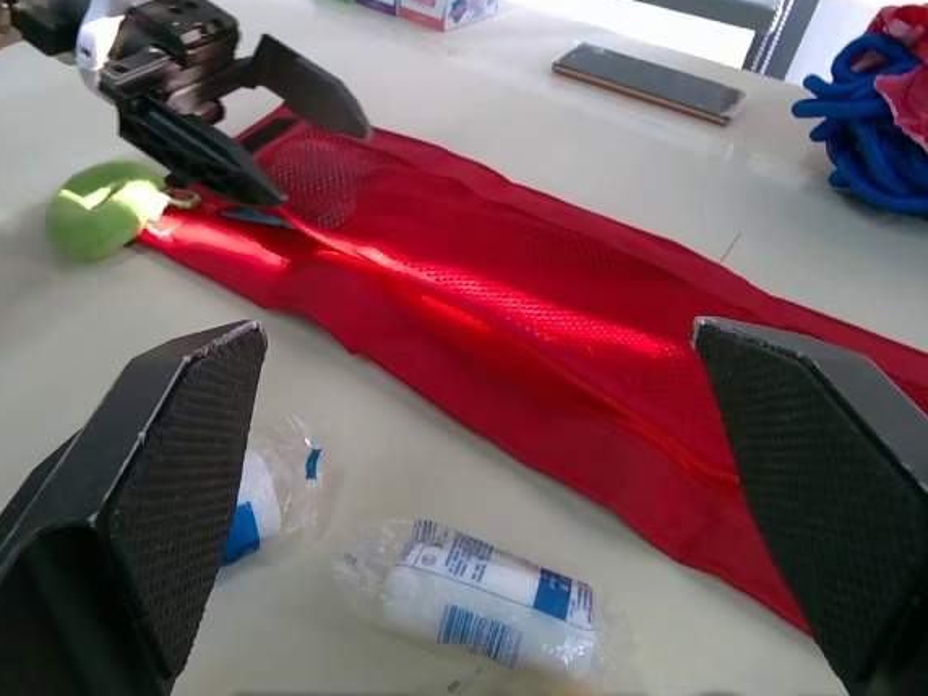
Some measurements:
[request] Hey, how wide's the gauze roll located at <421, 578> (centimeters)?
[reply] Close to 3.1 cm.
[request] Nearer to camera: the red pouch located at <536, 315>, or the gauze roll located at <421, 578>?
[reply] The gauze roll, I think.
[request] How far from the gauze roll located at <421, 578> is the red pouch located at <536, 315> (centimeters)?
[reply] Best guess: 13.5 cm.
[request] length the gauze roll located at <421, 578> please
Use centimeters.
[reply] I make the gauze roll located at <421, 578> about 8.2 cm.
